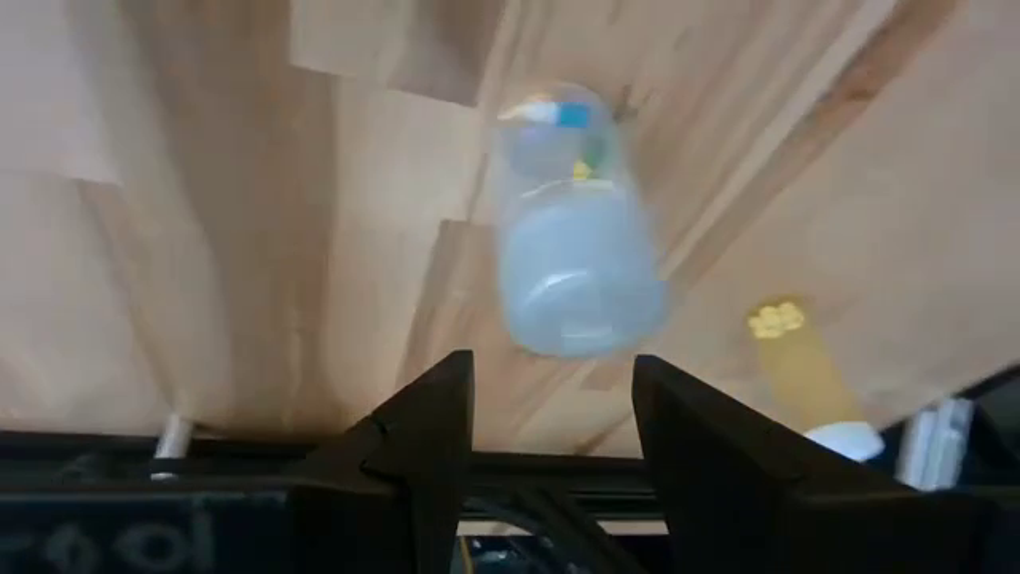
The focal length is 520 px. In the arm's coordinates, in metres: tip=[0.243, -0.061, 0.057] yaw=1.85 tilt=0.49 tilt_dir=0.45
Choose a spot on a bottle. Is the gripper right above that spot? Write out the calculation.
Bottle: at (569, 262)
Going straight down, the gripper lands at: (528, 191)
Offset right in the picture ≈ 0.002 m
Offset up in the picture ≈ 0.025 m, after correcting for the viewing angle (in raw pixels, the point is below the landing spot)
Picture right, in the arm's axes = (cos(yaw), sin(yaw)) = (cos(1.85), sin(1.85)) = (-0.276, 0.961)
Picture up, in the arm's axes = (-sin(yaw), cos(yaw)) = (-0.961, -0.276)
Move = offset right × picture right + offset up × picture up = 0.002 × (-0.276, 0.961) + 0.025 × (-0.961, -0.276) = (-0.025, -0.005) m
Target = tip + move = (0.243, -0.061) + (-0.025, -0.005) = (0.218, -0.066) m
Distance to move = √((-0.025)² + (-0.005)²) = 0.025 m
Lined up (within 0.02 m)? 0.025 ≥ 0.02, so no
